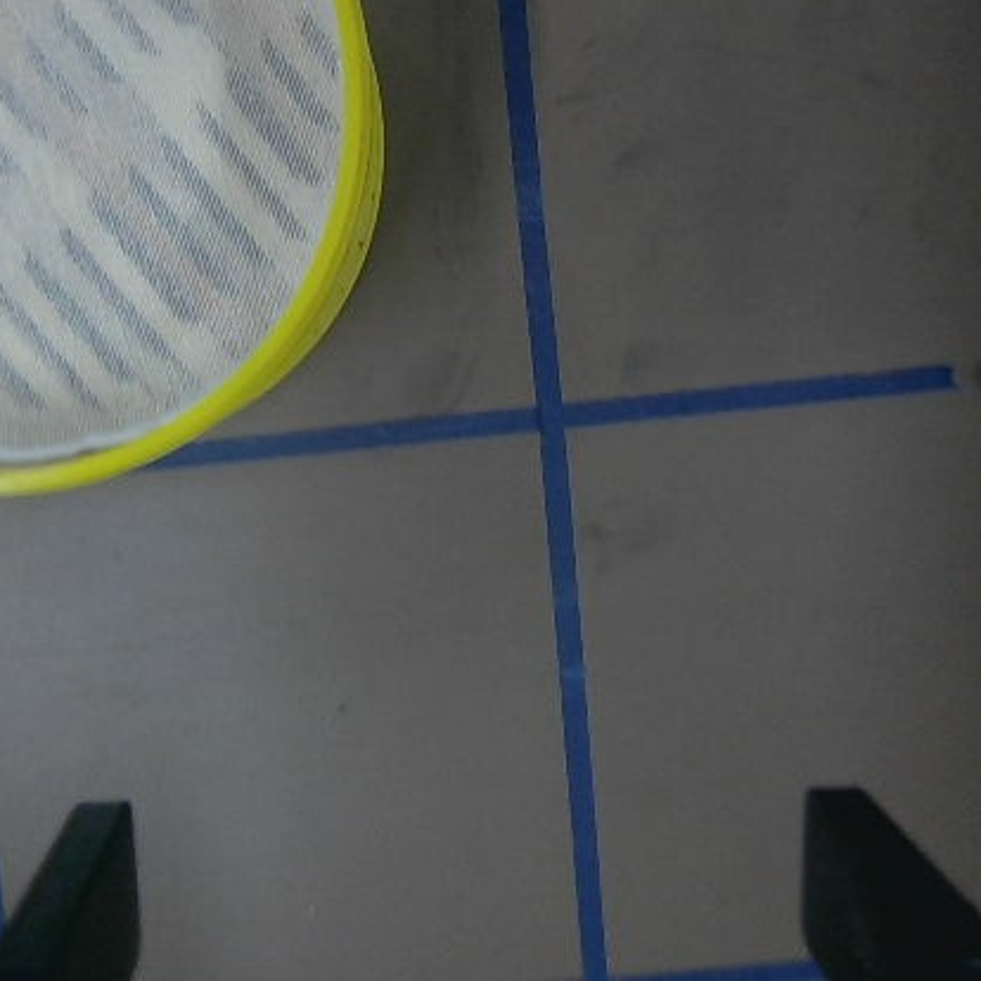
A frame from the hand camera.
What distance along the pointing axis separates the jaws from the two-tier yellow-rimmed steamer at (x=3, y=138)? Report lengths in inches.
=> about 7.3 inches
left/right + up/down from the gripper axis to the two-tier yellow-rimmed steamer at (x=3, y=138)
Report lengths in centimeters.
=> 12.7 centimeters to the left and 12.5 centimeters up
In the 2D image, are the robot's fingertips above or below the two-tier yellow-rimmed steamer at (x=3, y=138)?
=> below
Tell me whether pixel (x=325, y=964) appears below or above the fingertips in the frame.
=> below
